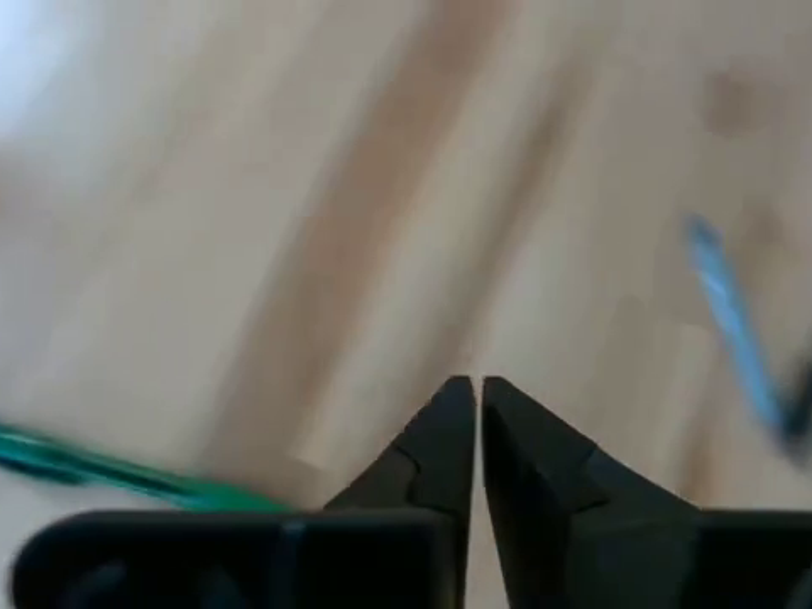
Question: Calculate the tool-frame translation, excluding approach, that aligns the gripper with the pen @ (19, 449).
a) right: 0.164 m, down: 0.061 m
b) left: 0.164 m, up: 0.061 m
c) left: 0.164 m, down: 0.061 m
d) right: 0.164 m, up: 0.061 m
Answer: c

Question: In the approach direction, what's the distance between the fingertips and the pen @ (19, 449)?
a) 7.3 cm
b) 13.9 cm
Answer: a

